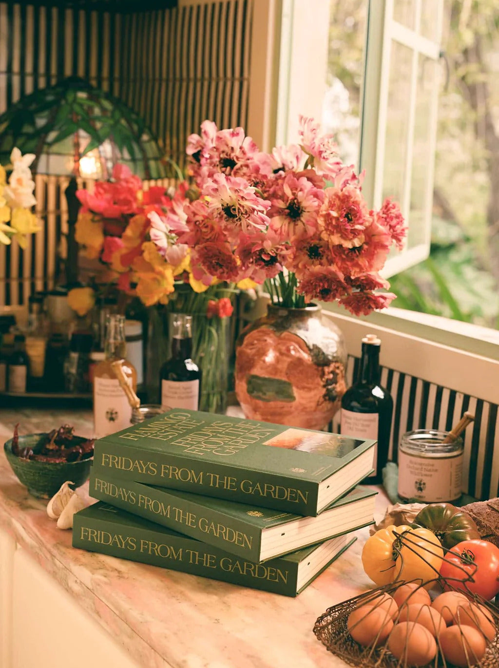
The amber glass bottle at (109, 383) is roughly 0.06 metres across.
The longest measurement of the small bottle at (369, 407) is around 0.21 metres.
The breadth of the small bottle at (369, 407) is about 0.07 metres.
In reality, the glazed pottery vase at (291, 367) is 0.17 metres wide.
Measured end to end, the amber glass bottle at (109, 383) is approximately 0.18 metres.
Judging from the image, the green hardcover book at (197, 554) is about 0.29 metres long.
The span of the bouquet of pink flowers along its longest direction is 0.31 metres.
